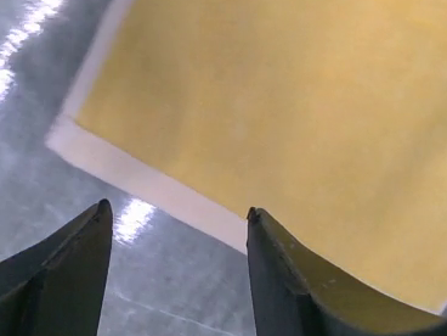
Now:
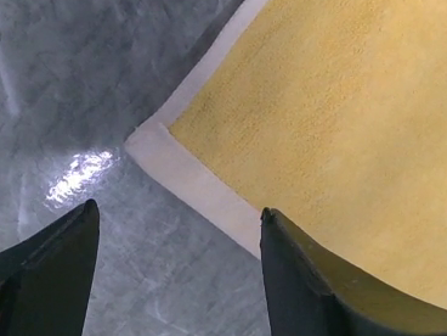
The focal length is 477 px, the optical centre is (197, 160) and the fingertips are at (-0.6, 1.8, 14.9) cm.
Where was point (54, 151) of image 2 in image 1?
out of view
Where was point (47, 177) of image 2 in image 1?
out of view
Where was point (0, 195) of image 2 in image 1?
out of view
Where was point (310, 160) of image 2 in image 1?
[219, 130]
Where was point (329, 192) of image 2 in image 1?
[246, 158]
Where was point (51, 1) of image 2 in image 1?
out of view
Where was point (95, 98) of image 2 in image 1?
[10, 105]
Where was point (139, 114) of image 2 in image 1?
[51, 113]
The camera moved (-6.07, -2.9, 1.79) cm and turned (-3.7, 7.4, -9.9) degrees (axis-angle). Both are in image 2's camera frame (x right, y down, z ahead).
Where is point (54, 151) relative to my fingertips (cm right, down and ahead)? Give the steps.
Same point in image 1: out of view, so can't triangulate
Depth by eye ≈ 17.0 cm
Right of the camera = (x - centre x) * depth / focal length = (54 - 197) * 17.0 / 477 = -5.1 cm
Down from the camera = (y - centre y) * depth / focal length = (151 - 160) * 17.0 / 477 = -0.3 cm
Offset = (right, down, depth) - fingertips = (-5.1, -0.3, 17.0) - (-0.6, 1.8, 14.9) = (-4.5, -2.1, 2.1) cm
If I closed now, would that point be between the fingertips? no
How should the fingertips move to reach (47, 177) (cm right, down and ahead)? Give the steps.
Same point in image 1: out of view, so can't triangulate
Depth by eye ≈ 17.4 cm
Right of the camera = (x - centre x) * depth / focal length = (47 - 197) * 17.4 / 477 = -5.5 cm
Down from the camera = (y - centre y) * depth / focal length = (177 - 160) * 17.4 / 477 = 0.6 cm
Offset = (right, down, depth) - fingertips = (-5.5, 0.6, 17.4) - (-0.6, 1.8, 14.9) = (-4.9, -1.2, 2.5) cm
If I closed now, would that point be between the fingertips? no
